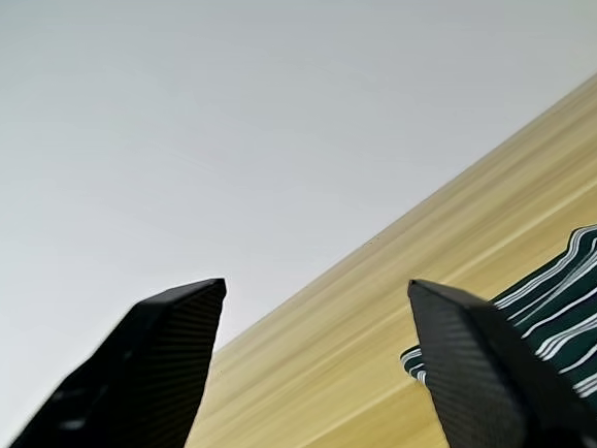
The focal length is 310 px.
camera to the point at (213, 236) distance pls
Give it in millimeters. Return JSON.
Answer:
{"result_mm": 642}
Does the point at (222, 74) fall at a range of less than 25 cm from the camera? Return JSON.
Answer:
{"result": false}
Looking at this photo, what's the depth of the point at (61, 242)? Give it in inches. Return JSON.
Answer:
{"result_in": 25.5}
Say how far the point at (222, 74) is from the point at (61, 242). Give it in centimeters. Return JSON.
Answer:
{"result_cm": 45.6}
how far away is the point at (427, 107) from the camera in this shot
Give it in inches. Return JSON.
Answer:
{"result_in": 22.6}
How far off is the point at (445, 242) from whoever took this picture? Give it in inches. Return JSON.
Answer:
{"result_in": 17.1}
